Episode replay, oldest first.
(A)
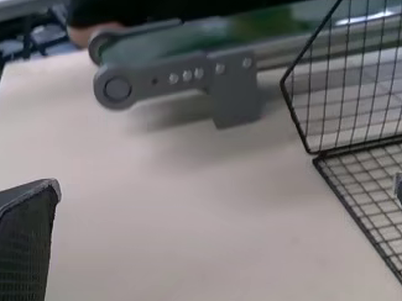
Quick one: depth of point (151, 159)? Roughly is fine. 422 mm
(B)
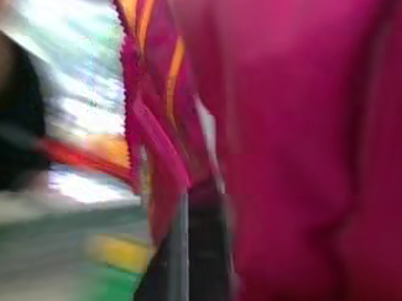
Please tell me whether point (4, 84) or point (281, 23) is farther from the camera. Point (4, 84)
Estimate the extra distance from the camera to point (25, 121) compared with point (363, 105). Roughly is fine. 826 mm
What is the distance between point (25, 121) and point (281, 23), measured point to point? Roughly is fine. 886 mm
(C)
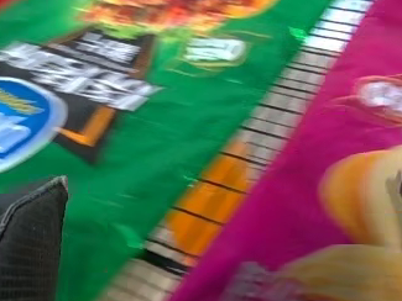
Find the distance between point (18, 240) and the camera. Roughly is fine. 75 mm
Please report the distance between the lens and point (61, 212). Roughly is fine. 98 mm
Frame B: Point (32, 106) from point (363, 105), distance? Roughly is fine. 904 mm
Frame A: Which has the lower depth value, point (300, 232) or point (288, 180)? Point (300, 232)
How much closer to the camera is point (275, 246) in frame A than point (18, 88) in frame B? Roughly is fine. 565 mm
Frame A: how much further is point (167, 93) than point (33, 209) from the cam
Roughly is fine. 357 mm
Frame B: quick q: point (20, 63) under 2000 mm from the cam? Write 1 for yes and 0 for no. 1
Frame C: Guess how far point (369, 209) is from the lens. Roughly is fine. 114 mm
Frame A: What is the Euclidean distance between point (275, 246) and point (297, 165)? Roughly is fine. 93 mm
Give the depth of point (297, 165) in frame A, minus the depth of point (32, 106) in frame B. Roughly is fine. -509 mm
